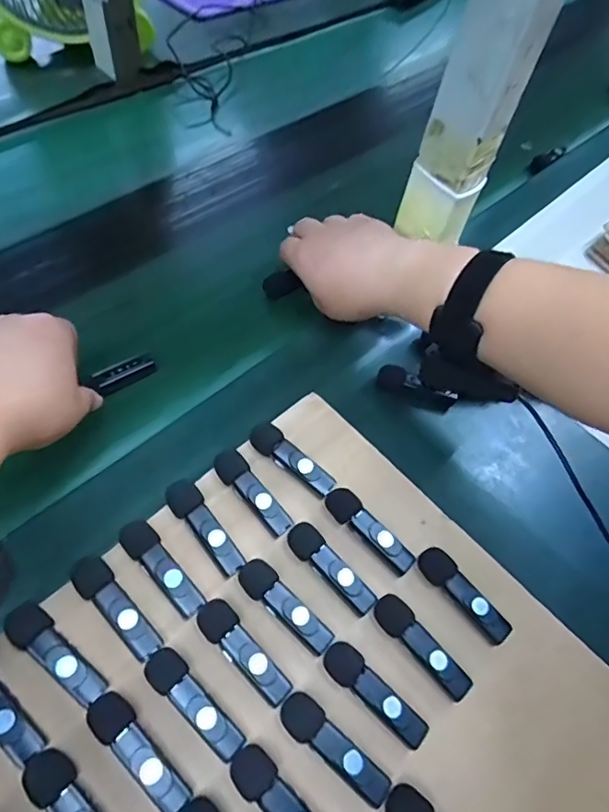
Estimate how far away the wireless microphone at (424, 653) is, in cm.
29.8
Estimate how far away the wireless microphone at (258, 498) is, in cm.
33.1
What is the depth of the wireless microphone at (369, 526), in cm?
33.0
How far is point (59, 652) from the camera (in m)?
0.266
